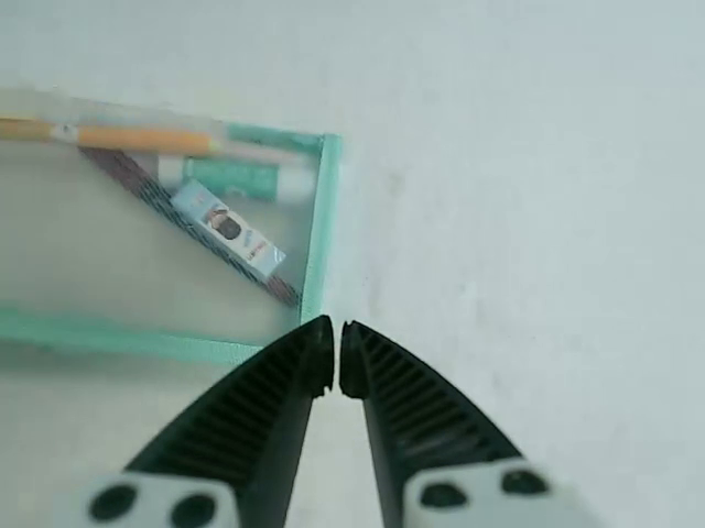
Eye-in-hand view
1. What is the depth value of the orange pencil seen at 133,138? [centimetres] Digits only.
26.5
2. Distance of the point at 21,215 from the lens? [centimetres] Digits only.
24.6
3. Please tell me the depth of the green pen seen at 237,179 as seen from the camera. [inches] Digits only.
10.8
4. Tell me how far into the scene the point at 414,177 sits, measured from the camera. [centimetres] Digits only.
28.8
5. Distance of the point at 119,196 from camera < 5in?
no
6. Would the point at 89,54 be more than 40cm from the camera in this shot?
no
